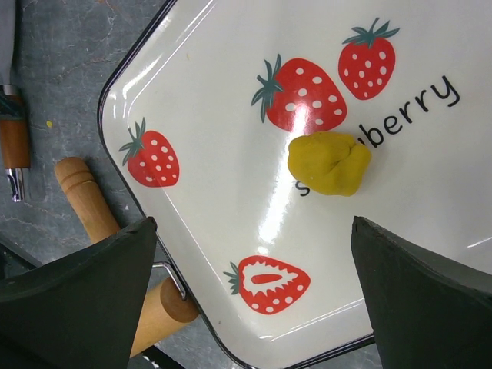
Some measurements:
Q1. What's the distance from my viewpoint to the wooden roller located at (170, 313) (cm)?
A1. Around 25.2 cm

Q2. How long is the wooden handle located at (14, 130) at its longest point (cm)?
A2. Around 5.0 cm

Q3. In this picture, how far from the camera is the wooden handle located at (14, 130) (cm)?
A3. Around 35.0 cm

